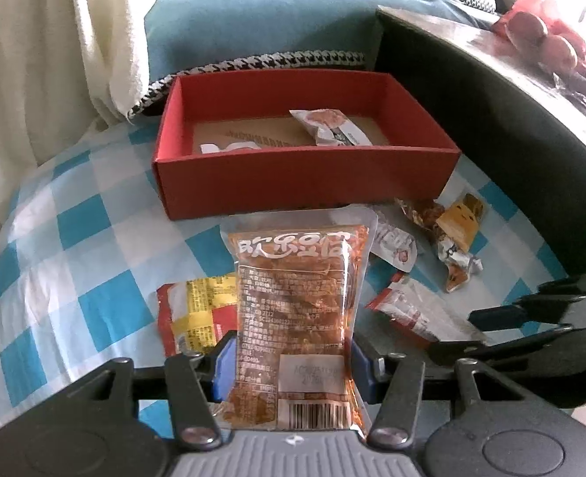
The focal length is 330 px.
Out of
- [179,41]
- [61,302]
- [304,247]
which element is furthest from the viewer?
[179,41]

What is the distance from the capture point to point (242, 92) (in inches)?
15.03

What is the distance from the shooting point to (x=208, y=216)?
0.298 meters

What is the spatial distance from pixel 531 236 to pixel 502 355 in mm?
287

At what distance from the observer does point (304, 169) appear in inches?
10.77

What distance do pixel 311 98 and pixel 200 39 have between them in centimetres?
16.4

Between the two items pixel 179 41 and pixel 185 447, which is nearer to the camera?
pixel 185 447

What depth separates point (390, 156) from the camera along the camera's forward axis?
0.278m

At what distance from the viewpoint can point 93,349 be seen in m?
0.210

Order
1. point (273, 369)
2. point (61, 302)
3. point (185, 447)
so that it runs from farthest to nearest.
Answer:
1. point (61, 302)
2. point (273, 369)
3. point (185, 447)

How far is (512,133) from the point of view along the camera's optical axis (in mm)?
329

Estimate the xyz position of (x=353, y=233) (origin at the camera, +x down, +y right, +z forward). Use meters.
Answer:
(-0.003, 0.030, 0.160)

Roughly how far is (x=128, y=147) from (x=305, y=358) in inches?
13.23

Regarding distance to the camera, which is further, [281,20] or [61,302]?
[281,20]

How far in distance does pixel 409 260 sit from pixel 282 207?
0.126m

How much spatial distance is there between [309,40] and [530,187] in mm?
356

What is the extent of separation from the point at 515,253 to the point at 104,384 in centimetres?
40.2

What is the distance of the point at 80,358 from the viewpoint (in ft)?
0.668

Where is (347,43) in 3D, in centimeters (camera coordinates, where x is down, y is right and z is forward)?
(-30.6, 8.3, 44.0)

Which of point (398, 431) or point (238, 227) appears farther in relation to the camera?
point (238, 227)

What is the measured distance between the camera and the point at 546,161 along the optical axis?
29.8 cm

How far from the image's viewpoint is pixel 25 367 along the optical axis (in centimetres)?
19.0

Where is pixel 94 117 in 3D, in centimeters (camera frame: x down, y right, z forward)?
(-16.1, -25.5, 34.5)
